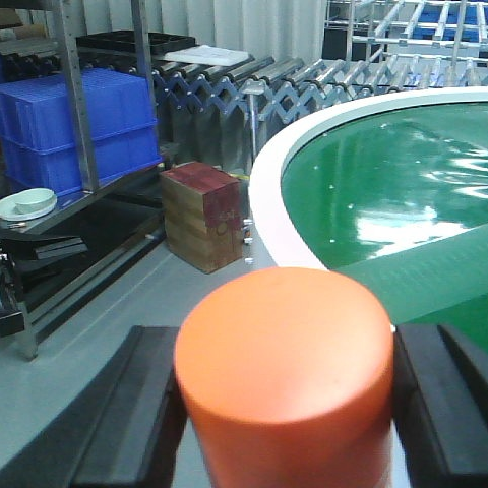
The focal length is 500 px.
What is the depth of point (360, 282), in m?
0.746
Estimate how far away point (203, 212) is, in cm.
197.9
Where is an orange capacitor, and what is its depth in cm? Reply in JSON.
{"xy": [284, 366], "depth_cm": 9.2}
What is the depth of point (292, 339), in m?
0.098
